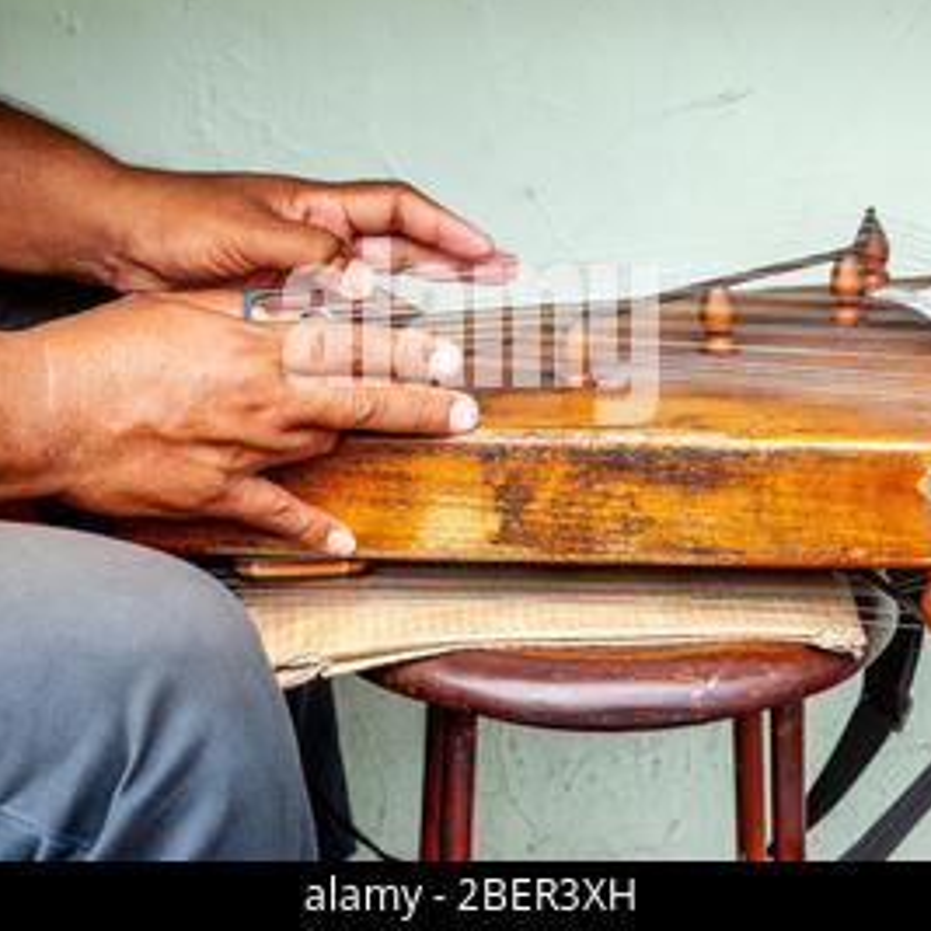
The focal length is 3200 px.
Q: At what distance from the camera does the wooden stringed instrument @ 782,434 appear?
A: The depth is 5.3 ft.
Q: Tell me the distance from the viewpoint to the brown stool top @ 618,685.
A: It's about 5.3 ft away.
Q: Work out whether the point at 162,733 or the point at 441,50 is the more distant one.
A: Looks like the point at 441,50.
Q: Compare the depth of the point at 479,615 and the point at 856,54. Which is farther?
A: Looks like the point at 856,54.
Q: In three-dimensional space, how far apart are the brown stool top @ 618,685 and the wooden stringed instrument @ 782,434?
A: Estimated: 0.5 ft.
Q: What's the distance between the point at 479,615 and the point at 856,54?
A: My estimate is 2.5 ft.
